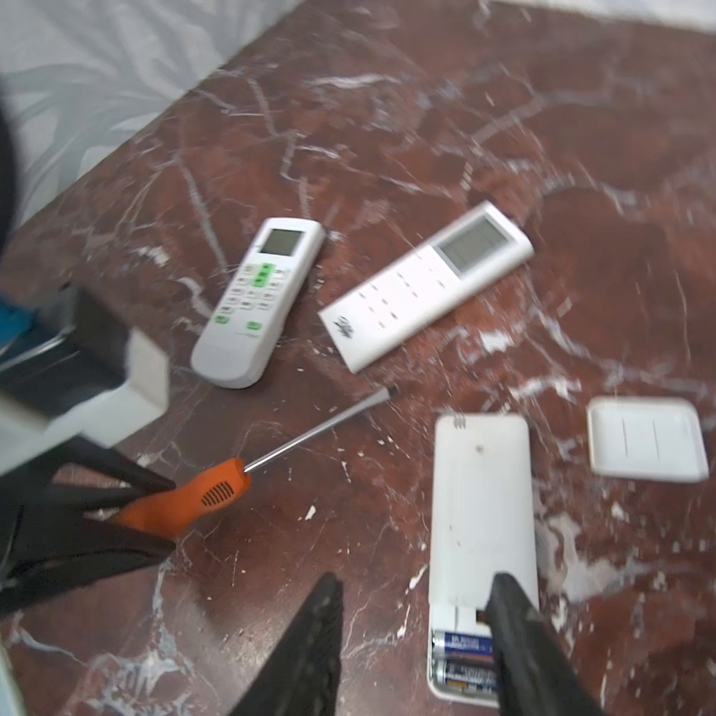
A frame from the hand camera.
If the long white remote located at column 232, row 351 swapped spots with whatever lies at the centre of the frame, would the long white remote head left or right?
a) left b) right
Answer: b) right
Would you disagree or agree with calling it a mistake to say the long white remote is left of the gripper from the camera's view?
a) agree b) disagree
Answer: b) disagree
